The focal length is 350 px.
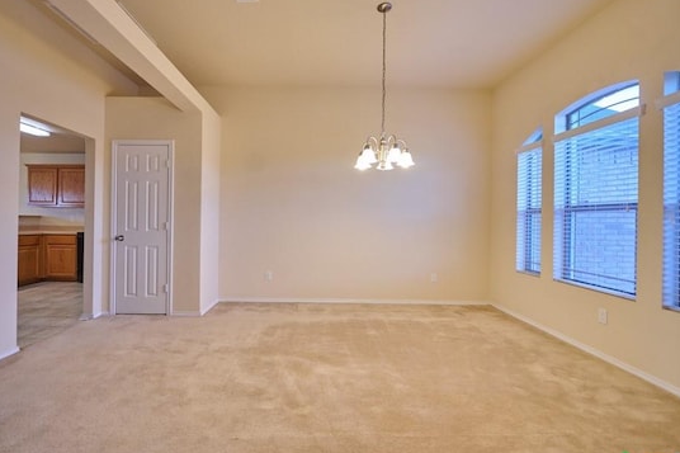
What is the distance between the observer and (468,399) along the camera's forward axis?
2.48 meters

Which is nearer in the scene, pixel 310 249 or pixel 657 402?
pixel 657 402

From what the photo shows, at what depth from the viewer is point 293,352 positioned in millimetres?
3217

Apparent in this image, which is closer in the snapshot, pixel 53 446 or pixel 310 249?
pixel 53 446

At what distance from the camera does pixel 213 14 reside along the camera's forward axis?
3201mm

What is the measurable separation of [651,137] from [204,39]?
13.8 feet

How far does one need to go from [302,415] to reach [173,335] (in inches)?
80.4

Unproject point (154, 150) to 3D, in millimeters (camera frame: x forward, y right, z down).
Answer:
(4229, -2369, -968)

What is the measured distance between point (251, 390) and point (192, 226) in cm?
247

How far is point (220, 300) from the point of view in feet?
16.5

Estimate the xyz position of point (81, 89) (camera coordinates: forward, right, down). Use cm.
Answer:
(374, -296, -157)

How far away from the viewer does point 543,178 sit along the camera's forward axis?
4131 millimetres

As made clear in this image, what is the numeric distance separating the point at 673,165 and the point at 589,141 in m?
0.91

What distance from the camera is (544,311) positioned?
4100mm

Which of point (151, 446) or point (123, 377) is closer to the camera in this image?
point (151, 446)

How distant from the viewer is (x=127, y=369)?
2730 mm

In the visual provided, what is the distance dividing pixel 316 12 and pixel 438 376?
11.0ft

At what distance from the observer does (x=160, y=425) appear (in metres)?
2.02

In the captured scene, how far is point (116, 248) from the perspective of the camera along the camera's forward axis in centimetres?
421

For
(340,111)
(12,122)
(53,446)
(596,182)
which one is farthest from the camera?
(340,111)

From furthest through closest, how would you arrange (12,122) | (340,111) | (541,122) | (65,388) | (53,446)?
(340,111), (541,122), (12,122), (65,388), (53,446)

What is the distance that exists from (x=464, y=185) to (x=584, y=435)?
368 cm

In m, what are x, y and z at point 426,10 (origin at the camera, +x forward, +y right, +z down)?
(3.22, 0.79, -2.00)
